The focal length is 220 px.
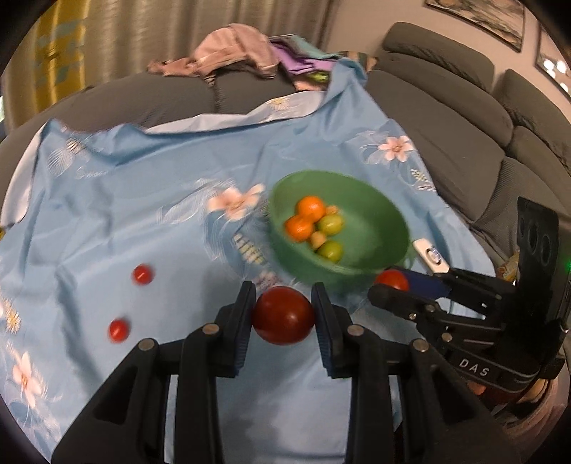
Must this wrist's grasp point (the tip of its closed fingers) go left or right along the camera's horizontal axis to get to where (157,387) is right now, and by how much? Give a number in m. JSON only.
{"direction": "left", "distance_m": 0.043}

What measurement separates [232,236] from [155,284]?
125mm

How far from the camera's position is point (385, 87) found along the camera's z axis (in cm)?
67.1

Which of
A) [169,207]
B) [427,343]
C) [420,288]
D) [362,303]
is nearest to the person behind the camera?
[427,343]

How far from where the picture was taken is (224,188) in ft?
1.227

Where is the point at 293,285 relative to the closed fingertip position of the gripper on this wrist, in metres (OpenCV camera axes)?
(0.010, 0.034, 0.152)

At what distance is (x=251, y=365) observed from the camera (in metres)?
0.203

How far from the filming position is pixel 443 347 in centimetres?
8.4

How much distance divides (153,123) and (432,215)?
717mm

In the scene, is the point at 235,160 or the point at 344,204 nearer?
the point at 344,204

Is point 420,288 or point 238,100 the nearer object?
point 420,288

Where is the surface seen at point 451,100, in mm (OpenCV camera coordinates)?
(687, -547, 578)

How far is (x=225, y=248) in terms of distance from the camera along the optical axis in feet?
0.959

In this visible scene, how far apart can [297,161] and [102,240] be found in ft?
1.454

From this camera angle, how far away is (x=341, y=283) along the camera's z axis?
24.4cm

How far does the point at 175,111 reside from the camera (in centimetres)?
45.2

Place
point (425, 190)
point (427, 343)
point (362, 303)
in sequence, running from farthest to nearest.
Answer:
1. point (425, 190)
2. point (362, 303)
3. point (427, 343)

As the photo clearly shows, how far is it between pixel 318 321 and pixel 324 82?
0.756 metres

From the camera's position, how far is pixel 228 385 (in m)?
0.183

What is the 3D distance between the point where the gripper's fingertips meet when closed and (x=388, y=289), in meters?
0.073

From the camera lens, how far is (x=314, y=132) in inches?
24.60

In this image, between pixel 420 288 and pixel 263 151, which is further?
pixel 263 151

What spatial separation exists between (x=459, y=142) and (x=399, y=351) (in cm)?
85.4

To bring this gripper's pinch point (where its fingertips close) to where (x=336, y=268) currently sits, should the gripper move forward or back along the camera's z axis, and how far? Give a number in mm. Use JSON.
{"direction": "forward", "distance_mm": 86}

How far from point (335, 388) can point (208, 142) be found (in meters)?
0.568

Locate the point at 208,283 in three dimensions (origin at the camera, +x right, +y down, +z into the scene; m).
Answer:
(-0.101, 0.065, 0.266)

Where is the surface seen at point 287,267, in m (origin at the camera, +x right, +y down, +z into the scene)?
(0.002, 0.045, 0.283)
